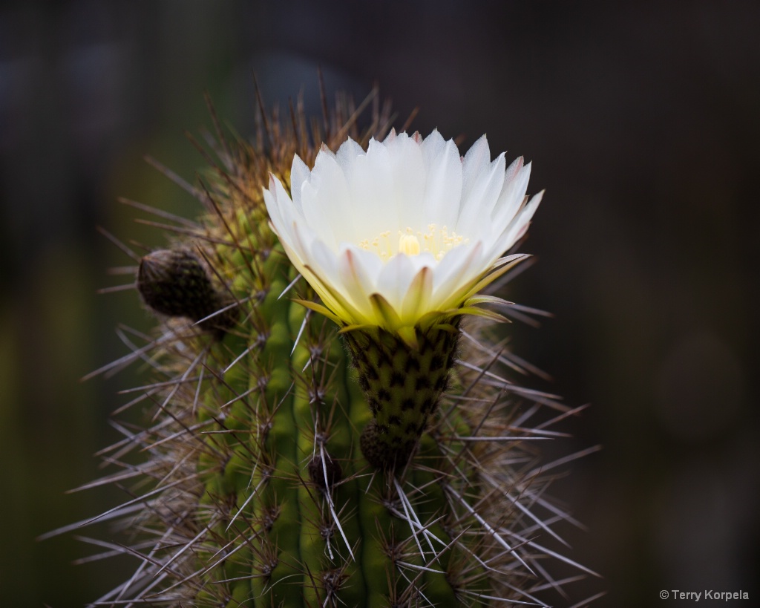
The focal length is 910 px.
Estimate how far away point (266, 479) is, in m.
0.40
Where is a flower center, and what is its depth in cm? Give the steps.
Position in the image: (414, 243)
Endpoints: (358, 246), (468, 238)
Span in the image = sqrt((468 - 358)**2 + (246 - 238)**2) = 110 px
Actual span ~ 4.5 cm
Distance from the camera = focal length * actual span / span in the image = 910 * 4.5 / 110 = 37.2 cm
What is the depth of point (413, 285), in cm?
31.7
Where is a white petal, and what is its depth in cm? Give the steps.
Position in the image: (443, 185)
Endpoints: (436, 131), (441, 225)
Span in the image = sqrt((441 - 436)**2 + (225 - 131)**2) = 94 px
Actual span ~ 3.7 cm
Distance from the camera = focal length * actual span / span in the image = 910 * 3.7 / 94 = 35.8 cm
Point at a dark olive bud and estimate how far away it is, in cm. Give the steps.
Position in the image: (181, 287)
Endpoints: (140, 260), (231, 323)
Span in the image = sqrt((231 - 140)**2 + (323 - 260)**2) = 111 px
Actual span ~ 5.1 cm
Distance from the camera = focal length * actual span / span in the image = 910 * 5.1 / 111 = 41.8 cm
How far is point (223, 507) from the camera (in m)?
0.41
